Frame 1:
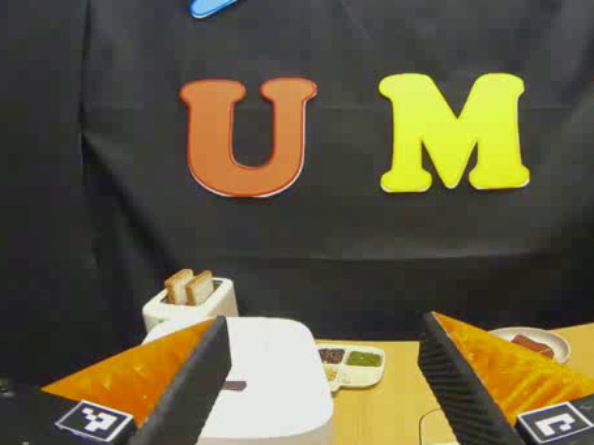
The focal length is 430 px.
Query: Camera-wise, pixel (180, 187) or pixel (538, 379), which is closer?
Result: Pixel (538, 379) is nearer the lens.
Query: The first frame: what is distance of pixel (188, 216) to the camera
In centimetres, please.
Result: 93.8 centimetres, roughly.
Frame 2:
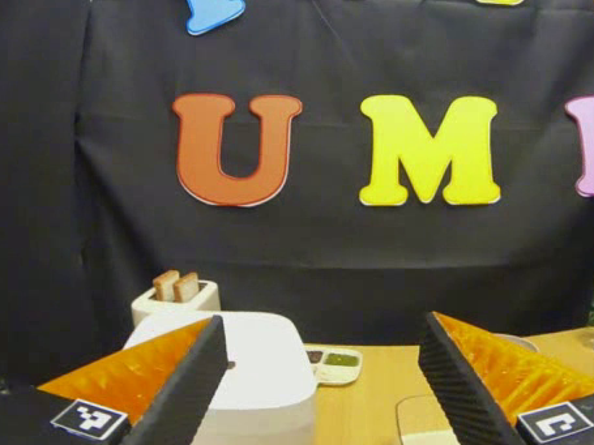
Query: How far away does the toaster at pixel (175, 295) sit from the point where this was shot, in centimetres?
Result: Roughly 72.7 centimetres from the viewpoint.
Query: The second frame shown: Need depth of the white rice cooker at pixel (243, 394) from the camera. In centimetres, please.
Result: 39.8 centimetres.
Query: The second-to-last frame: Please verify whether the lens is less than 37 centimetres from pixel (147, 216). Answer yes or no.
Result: no
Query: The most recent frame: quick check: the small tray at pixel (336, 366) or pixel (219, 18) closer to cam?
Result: The small tray at pixel (336, 366) is closer.
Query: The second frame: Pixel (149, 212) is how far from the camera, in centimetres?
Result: Roughly 97.1 centimetres from the viewpoint.
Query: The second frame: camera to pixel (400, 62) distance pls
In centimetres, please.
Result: 92.3 centimetres.
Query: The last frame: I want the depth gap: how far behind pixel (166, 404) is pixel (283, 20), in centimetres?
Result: 82.9 centimetres, approximately.
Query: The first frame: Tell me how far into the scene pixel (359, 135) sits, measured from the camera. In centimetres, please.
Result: It's 88.4 centimetres away.
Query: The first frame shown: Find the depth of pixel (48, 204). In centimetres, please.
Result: Somewhere near 81.4 centimetres.
